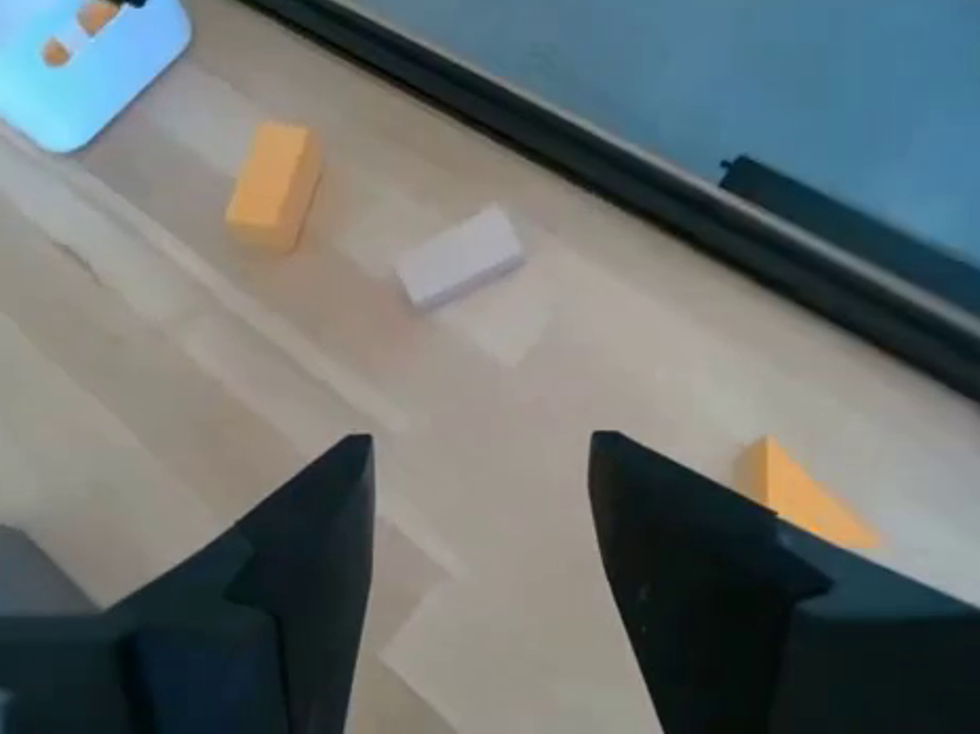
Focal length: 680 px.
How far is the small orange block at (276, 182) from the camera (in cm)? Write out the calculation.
True span ≈ 6.7 cm
Opposite edges: (255, 243), (296, 128)
Apparent span = √((296 - 255)² + (243 - 128)²) = 122 px
Depth = focal length · true span / apparent span = 680 · 6.7 / 122 = 37.3 cm
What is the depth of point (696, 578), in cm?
7.3
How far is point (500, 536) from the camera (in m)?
0.303
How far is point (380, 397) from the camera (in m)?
0.334
